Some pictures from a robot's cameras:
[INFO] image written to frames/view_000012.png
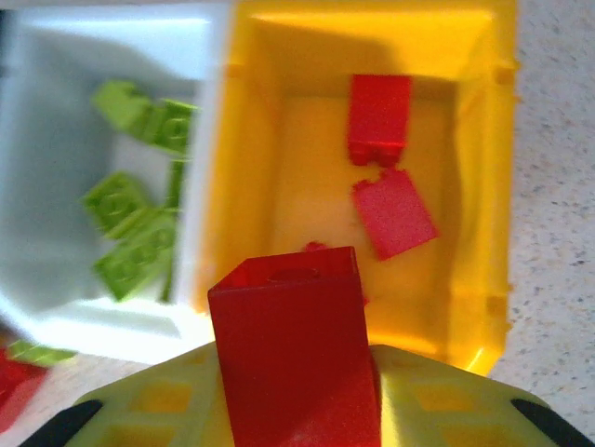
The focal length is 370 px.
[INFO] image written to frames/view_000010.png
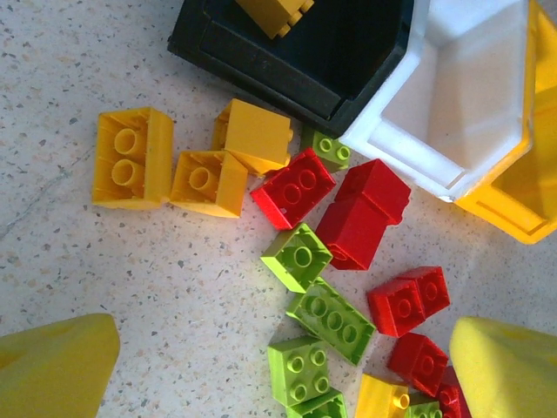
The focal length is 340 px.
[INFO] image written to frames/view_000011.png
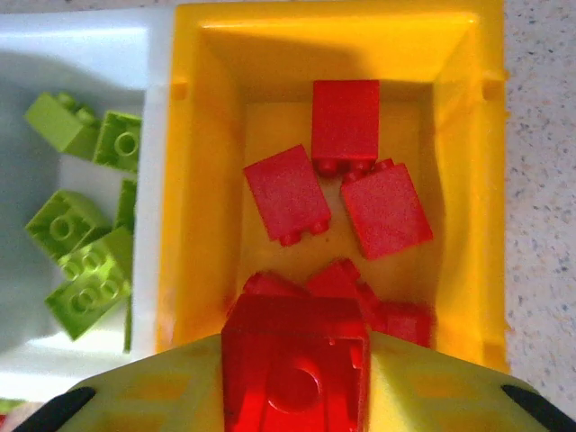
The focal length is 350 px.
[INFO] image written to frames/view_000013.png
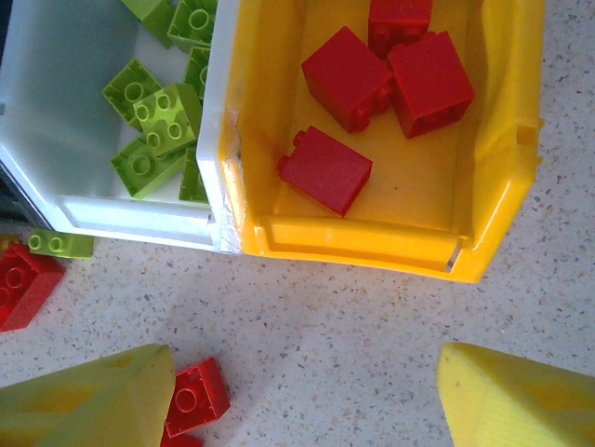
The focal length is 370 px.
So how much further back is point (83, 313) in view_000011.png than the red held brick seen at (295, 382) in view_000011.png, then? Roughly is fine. about 13 centimetres
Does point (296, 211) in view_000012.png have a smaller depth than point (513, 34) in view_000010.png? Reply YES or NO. YES
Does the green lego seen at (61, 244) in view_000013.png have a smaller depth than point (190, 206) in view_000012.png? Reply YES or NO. NO
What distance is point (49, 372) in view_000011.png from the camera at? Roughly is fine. about 17 centimetres
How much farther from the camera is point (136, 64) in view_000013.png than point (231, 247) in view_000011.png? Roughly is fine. 4 centimetres
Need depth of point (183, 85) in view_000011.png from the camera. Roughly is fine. about 13 centimetres
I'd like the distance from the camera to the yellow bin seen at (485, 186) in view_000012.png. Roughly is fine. about 14 centimetres
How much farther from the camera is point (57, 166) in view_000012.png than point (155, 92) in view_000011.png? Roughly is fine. 8 centimetres
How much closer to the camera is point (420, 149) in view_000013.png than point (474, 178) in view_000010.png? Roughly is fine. 5 centimetres
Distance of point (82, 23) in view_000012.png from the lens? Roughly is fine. about 18 centimetres
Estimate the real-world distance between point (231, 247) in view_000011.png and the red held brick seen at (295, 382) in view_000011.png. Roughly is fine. about 11 centimetres
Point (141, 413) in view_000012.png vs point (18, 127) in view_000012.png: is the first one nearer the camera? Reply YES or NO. YES
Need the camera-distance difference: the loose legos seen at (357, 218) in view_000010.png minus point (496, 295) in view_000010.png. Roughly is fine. about -11 centimetres
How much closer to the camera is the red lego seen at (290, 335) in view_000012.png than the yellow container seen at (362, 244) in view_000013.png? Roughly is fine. 10 centimetres
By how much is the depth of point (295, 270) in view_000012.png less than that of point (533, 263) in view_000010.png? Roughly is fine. 29 centimetres
